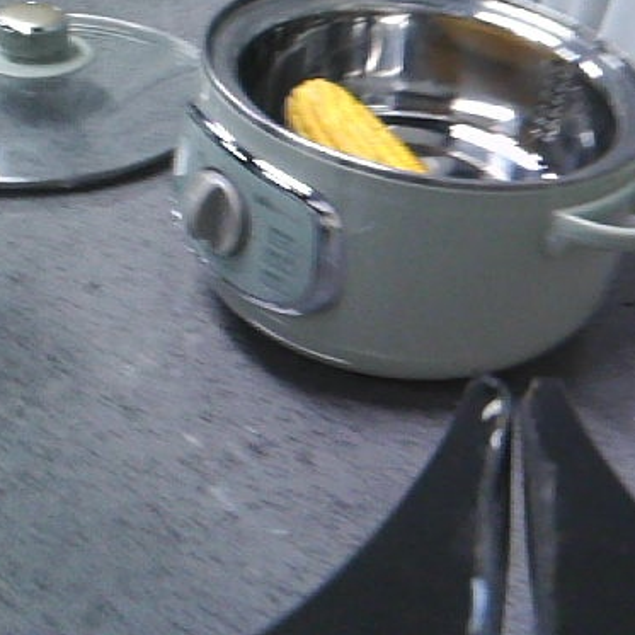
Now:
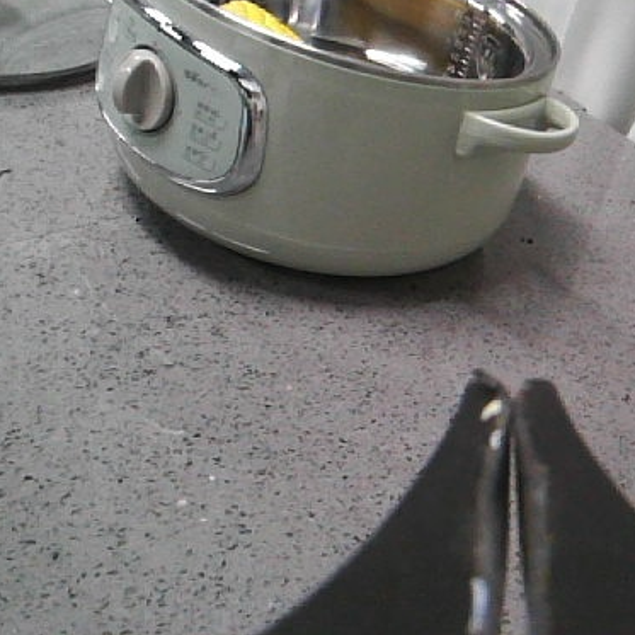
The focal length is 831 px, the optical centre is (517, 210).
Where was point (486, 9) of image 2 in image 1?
[576, 61]
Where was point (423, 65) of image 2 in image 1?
[511, 115]
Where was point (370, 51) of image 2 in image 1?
[452, 108]
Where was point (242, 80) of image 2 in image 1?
[313, 202]
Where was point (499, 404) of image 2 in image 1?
on the gripper
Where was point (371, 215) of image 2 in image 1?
[457, 324]
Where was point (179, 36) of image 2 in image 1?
[247, 158]
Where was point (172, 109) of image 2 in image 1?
[246, 234]
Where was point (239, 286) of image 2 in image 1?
[326, 399]
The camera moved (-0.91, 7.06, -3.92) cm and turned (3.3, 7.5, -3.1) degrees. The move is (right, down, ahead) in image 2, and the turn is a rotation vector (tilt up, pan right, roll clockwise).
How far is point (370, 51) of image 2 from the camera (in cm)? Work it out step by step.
Match in image 1: (452, 108)
Lens distortion: small
Without the rotation = (452, 108) rotated by (-3.3, -7.5, 3.1) degrees = (346, 149)
Parallax in y = 149 − 51 = 98 px
Pixels from centre = 149 − 210 = -61 px
Depth = (focal length × move down − pixels from centre × move ahead) / parallax = (831 × 7.06 − (-61) × (-3.92)) / 98 = (5866.86 − 239.12) / 98 = 5627.74 / 98 = 57.4 cm
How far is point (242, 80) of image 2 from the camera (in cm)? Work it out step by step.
Match in image 1: (313, 202)
Lens distortion: small
Without the rotation = (313, 202) rotated by (-3.3, -7.5, 3.1) degrees = (192, 236)
Parallax in y = 236 − 80 = 156 px
Pixels from centre = 236 − 210 = 26 px
Depth = (focal length × move down − pixels from centre × move ahead) / parallax = (831 × 7.06 − 26 × (-3.92)) / 156 = (5866.86 − (-101.92)) / 156 = 5968.78 / 156 = 38.3 cm
